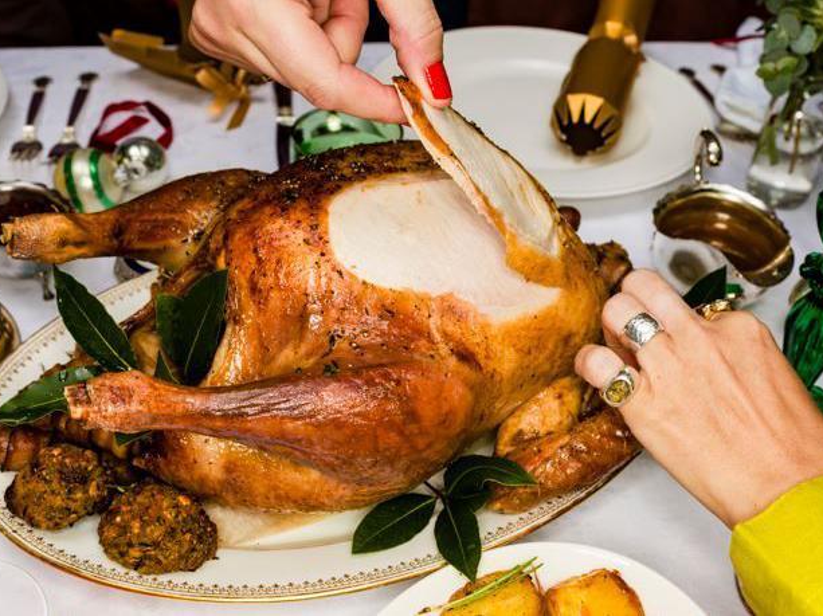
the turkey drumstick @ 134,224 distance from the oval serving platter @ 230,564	233 mm.
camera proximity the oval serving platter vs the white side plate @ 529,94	The oval serving platter.
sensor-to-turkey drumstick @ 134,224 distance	951 mm.
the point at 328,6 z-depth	997 mm.
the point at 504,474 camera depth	869 mm.
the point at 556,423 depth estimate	913 mm.
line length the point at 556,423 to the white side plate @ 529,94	465 mm.
